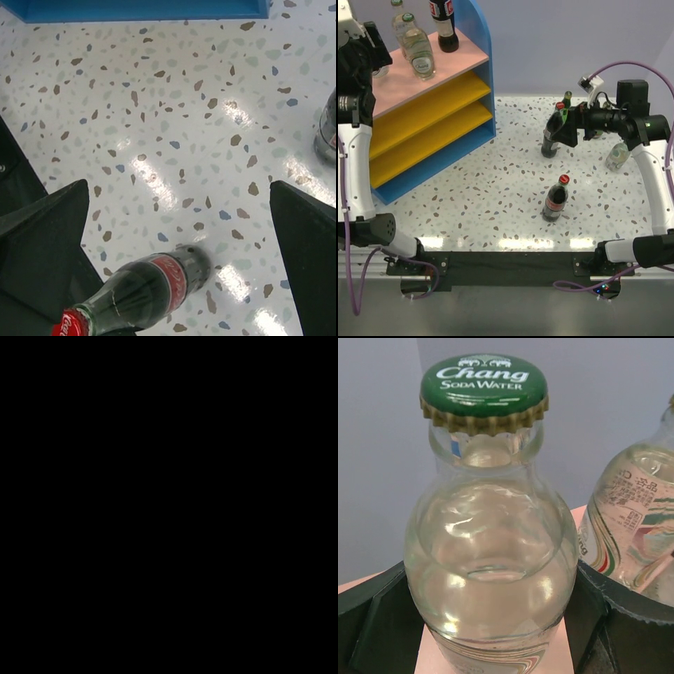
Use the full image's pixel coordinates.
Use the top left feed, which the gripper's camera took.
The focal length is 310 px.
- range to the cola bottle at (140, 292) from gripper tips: 6.2 in
